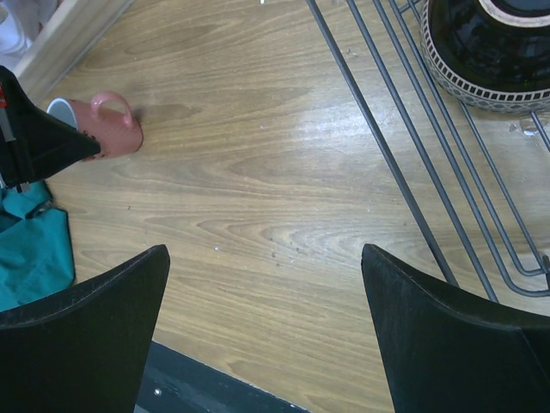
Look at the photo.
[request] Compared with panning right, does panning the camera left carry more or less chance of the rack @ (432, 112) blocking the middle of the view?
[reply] Less.
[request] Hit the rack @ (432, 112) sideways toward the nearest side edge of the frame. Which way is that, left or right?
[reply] Right.
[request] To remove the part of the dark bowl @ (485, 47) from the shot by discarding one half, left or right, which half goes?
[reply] Right.
